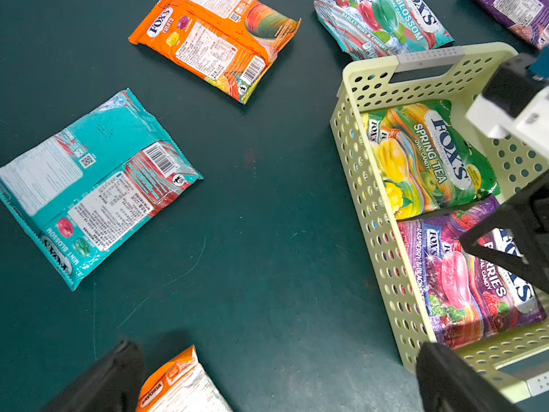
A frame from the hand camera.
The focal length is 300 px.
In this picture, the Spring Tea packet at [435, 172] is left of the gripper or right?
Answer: right
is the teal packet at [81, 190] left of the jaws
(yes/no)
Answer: Yes.
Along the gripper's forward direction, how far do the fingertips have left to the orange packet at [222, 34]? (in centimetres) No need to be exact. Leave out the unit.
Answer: 33
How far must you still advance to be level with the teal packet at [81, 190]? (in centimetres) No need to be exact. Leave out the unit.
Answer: 19
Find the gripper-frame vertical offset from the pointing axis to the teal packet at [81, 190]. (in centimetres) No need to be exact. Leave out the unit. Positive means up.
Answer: -4
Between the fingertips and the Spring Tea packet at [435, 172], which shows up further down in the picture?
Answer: The fingertips.
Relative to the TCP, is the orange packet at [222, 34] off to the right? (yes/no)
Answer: No.
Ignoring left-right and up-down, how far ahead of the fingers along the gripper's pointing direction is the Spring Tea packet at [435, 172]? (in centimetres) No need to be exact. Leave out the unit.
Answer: 24
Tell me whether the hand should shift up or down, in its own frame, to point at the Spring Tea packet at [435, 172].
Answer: down
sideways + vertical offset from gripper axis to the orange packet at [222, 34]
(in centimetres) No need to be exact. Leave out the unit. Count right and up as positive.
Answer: [-7, 9]
